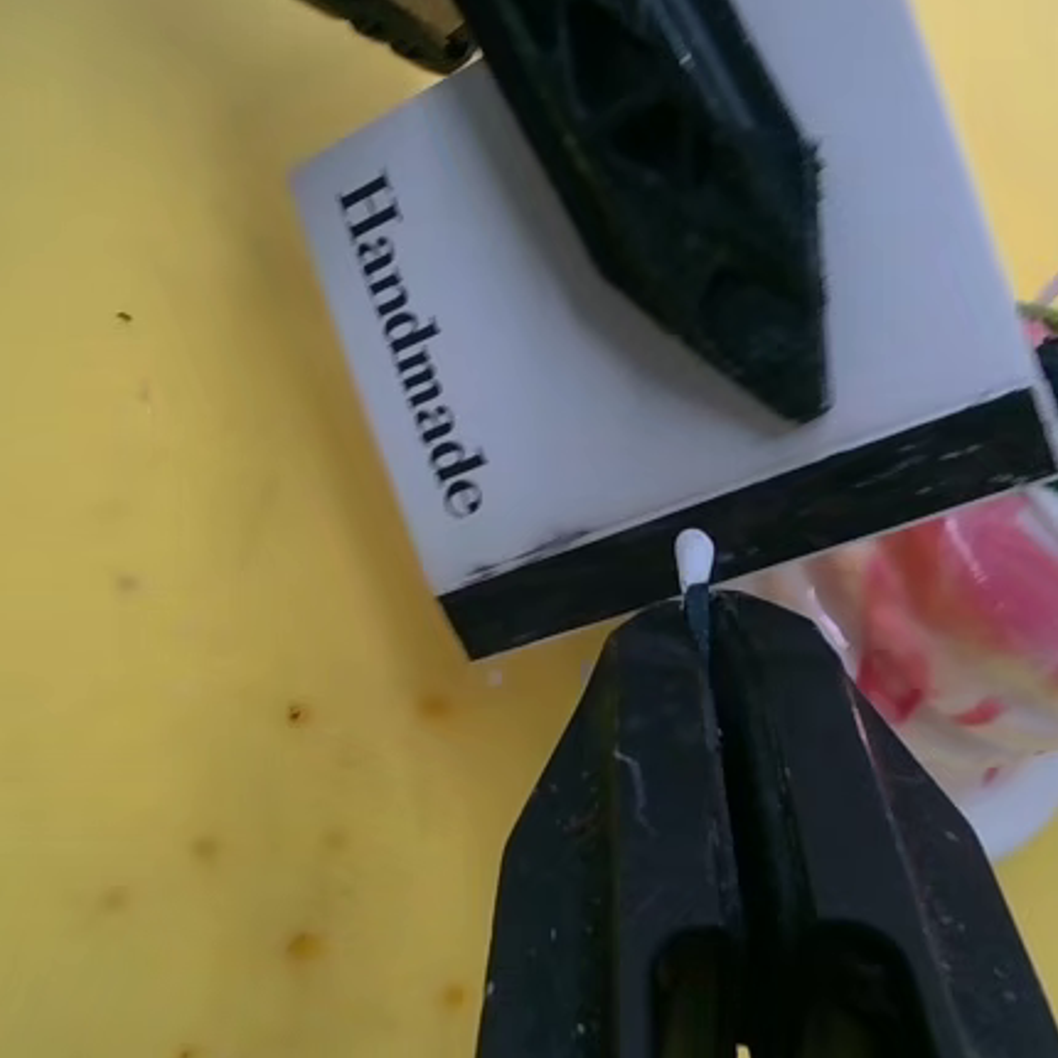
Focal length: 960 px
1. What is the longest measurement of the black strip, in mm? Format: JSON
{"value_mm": 83}
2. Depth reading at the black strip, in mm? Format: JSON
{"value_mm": 118}
